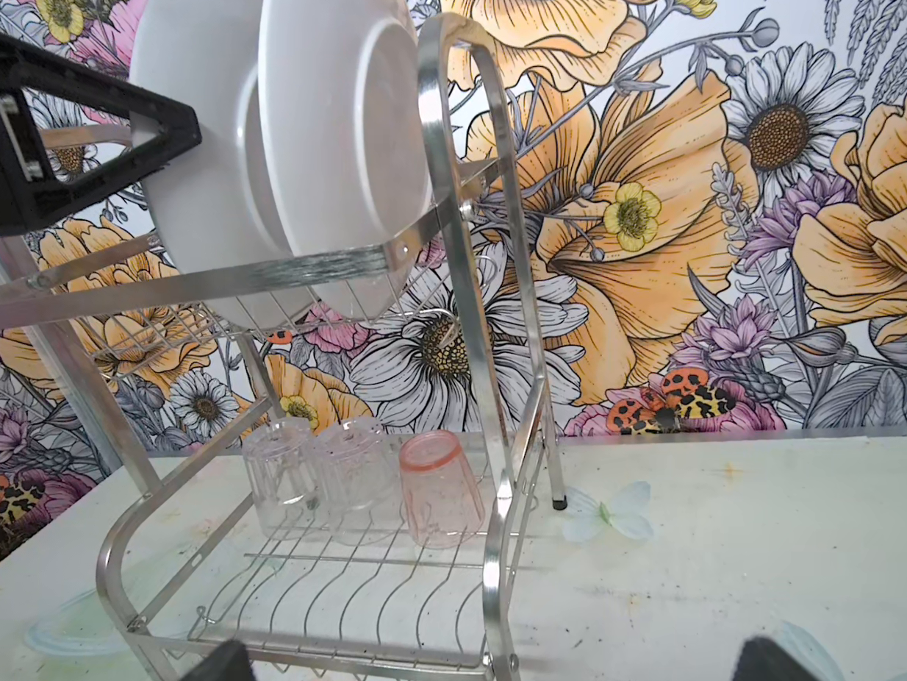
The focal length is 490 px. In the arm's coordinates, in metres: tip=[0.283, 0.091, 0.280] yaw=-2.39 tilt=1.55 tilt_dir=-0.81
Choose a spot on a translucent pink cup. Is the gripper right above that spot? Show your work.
Translucent pink cup: at (439, 490)
Where the gripper would land: below the picture
Gap right in the picture ≈ -0.074 m
Gap up in the picture ≈ 0.273 m
Picture right, in the arm's axes = (cos(yaw), sin(yaw)) = (cos(-2.39), sin(-2.39)) = (-0.731, -0.683)
Picture up, in the arm's axes = (-sin(yaw), cos(yaw)) = (0.683, -0.731)
Move = gap right * picture right + gap up * picture up = -0.074 * (-0.731, -0.683) + 0.273 * (0.683, -0.731) = (0.241, -0.149) m
New position = tip + move = (0.283, 0.091) + (0.241, -0.149) = (0.524, -0.058) m
Distance to move = sqrt(0.241^2 + (-0.149)^2) = 0.283 m
Lined up (within 0.02 m)? 0.283 >= 0.02, so no
